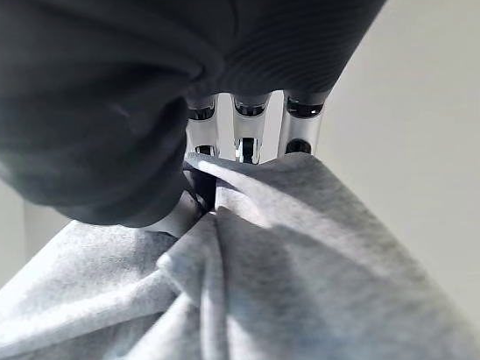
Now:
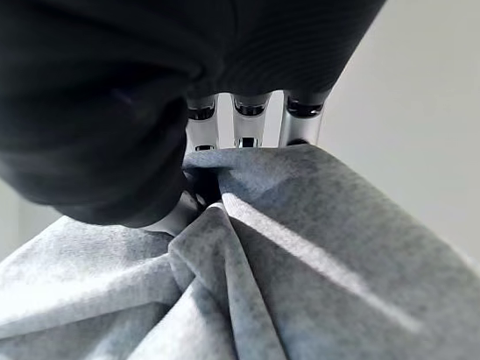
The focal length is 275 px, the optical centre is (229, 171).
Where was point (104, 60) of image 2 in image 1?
on the gripper
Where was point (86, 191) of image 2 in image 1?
on the gripper
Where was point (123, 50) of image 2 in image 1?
on the gripper
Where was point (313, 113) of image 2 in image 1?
on the gripper
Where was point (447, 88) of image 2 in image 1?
[389, 131]
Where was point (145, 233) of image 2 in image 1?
moved
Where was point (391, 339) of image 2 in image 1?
out of view
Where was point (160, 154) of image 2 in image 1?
on the gripper
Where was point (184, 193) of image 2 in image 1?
on the gripper
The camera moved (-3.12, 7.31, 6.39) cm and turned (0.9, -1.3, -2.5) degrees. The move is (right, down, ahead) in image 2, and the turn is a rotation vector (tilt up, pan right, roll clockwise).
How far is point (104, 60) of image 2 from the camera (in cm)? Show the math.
Same point in image 1: it moves with the camera, so can't triangulate
Depth by eye ≈ 5.3 cm
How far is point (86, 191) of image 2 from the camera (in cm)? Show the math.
Same point in image 1: it moves with the camera, so can't triangulate
Depth by eye ≈ 6.8 cm
